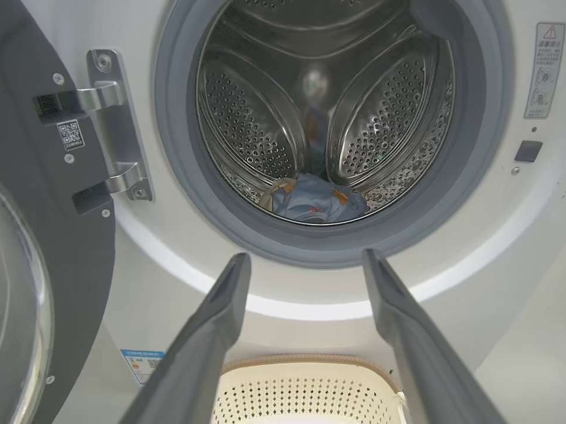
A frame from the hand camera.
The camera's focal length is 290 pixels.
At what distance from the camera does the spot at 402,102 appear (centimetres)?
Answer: approx. 57.4 centimetres
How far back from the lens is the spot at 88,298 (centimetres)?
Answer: approx. 26.3 centimetres
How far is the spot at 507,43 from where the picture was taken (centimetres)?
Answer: approx. 23.3 centimetres
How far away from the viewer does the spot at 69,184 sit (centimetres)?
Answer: approx. 23.3 centimetres
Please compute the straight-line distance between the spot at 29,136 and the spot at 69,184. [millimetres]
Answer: approx. 44 millimetres
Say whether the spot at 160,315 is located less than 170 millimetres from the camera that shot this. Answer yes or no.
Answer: no
